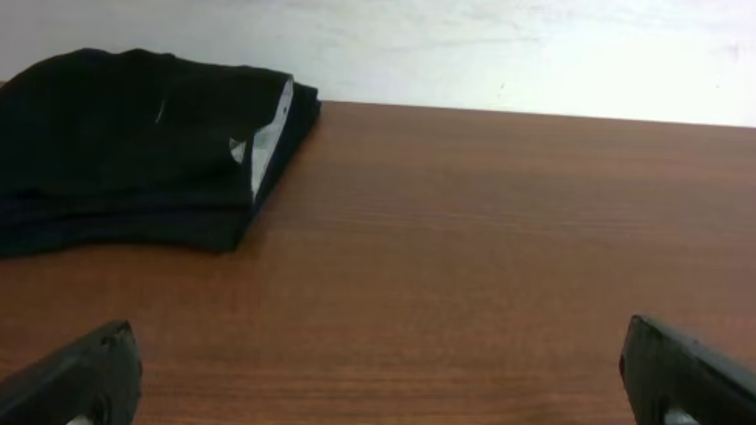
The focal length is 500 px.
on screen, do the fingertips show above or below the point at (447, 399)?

above

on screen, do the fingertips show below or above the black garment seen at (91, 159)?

below

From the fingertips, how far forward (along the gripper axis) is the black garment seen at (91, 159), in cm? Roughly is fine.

about 28 cm

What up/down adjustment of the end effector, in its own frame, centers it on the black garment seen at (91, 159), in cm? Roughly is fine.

down: 9 cm

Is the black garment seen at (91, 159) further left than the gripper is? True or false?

true

